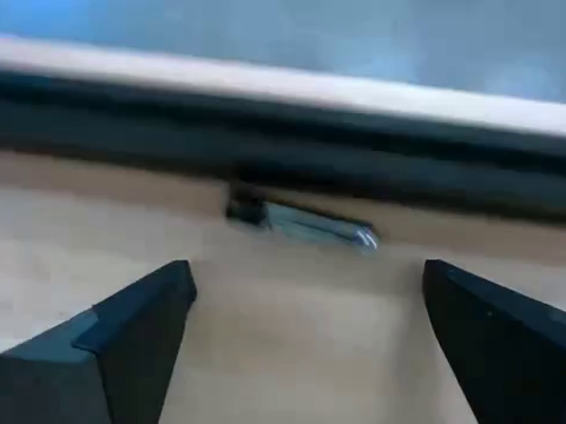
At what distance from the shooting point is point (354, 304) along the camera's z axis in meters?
0.11

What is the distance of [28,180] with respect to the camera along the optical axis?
12.0cm

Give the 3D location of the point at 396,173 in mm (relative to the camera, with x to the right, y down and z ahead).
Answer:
(30, -10, 101)

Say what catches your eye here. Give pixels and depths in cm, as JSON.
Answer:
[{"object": "battery", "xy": [307, 224], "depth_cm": 11.0}, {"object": "dark frame rail", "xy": [255, 118], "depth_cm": 10.3}]

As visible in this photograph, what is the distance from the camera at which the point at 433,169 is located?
0.329 feet

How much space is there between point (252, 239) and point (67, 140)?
59mm

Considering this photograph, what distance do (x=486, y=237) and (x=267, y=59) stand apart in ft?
0.28

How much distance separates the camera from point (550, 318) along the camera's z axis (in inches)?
2.77

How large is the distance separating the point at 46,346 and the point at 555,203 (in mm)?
118

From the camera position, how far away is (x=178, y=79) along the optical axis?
10.6cm

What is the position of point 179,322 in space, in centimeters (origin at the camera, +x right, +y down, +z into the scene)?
(-2.6, 2.8, 9.7)

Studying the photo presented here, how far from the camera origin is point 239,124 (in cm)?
10.4

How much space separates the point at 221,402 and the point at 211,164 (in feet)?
0.21

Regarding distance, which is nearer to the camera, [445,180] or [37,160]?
[445,180]

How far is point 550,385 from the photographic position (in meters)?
0.06

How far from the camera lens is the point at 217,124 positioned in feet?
0.34
